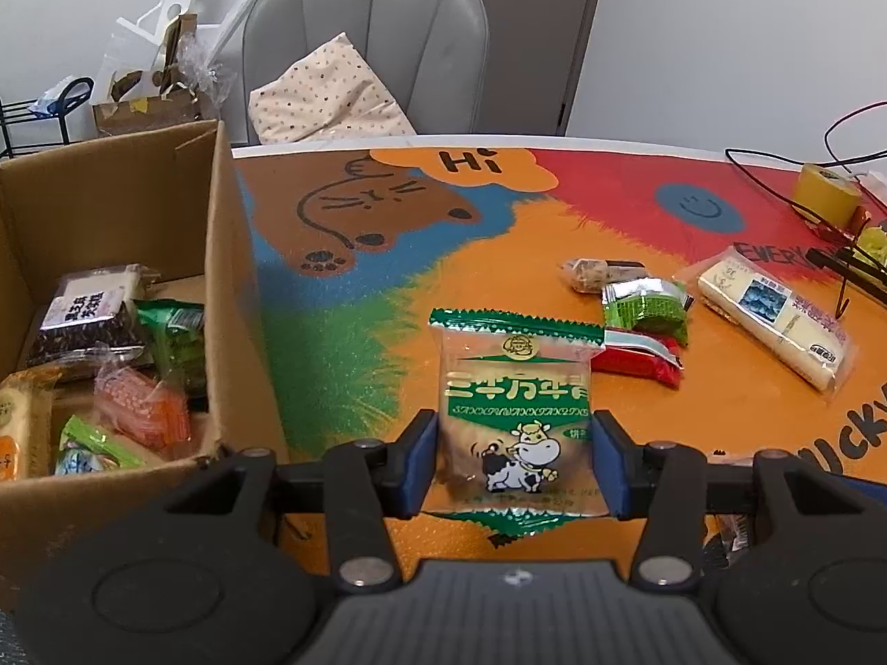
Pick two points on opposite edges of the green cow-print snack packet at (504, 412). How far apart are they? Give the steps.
Physical span ≈ 4.5 cm
Opposite edges: (438, 410), (590, 416)
Span in the image = √((590 − 438)² + (416 − 410)²) = 152 px
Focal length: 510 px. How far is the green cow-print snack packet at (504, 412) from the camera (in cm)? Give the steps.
Distance = focal length × physical span / span in the image = 510 × 4.5 / 152 = 15.1 cm
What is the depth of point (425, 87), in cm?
92.0
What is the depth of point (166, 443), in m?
0.170
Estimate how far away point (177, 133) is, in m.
0.216
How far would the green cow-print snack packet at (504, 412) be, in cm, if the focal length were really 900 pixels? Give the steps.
Distance = focal length × physical span / span in the image = 900 × 4.5 / 152 = 26.6 cm
